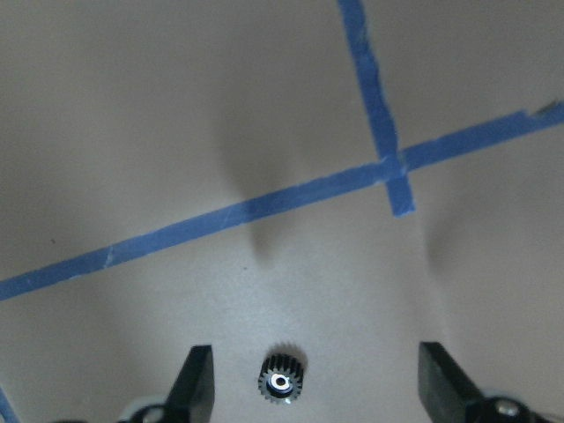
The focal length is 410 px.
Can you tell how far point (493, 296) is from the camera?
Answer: As far as I can tell, point (493, 296) is 184 mm from the camera.
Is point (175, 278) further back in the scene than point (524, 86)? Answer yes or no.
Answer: Yes
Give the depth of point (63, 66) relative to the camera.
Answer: Along the camera's viewing axis, point (63, 66) is 178 mm out.
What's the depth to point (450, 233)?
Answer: From the viewpoint of this photo, point (450, 233) is 179 mm away.
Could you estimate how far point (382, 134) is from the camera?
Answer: From the lens, point (382, 134) is about 171 mm away.
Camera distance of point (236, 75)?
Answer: The camera sees point (236, 75) at a depth of 171 mm.
